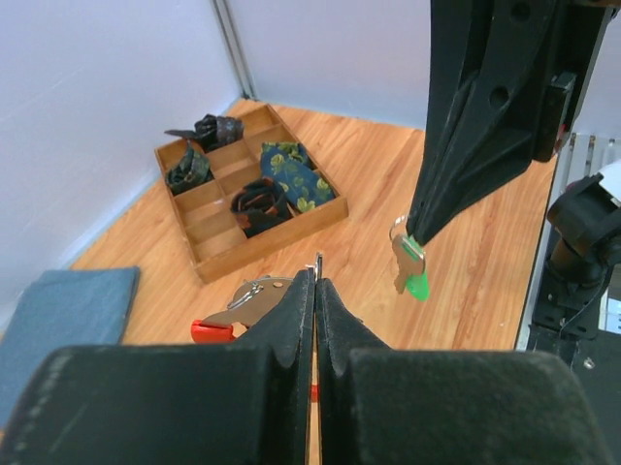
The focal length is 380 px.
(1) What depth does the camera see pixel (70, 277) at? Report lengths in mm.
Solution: 619 millimetres
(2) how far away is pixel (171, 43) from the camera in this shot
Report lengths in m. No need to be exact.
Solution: 0.75 metres
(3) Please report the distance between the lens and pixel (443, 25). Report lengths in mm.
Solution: 169 millimetres
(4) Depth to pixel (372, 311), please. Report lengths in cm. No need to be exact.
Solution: 53 centimetres
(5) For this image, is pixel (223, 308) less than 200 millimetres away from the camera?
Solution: No
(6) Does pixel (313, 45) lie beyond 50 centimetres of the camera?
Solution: Yes
